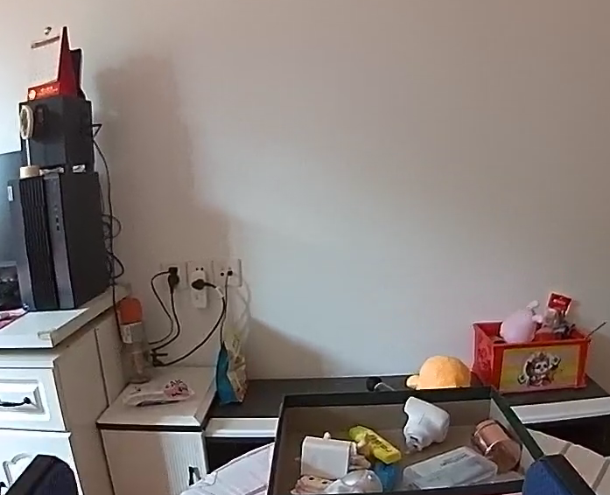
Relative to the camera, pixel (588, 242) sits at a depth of 1.6 meters.
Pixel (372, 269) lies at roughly 1.6 meters from the camera.
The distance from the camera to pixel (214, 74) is 1.6 meters.
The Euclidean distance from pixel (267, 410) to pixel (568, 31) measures 1.6 meters.
